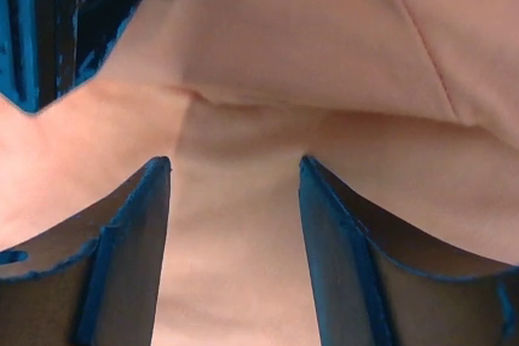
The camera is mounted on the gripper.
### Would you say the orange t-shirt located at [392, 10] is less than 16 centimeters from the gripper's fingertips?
yes

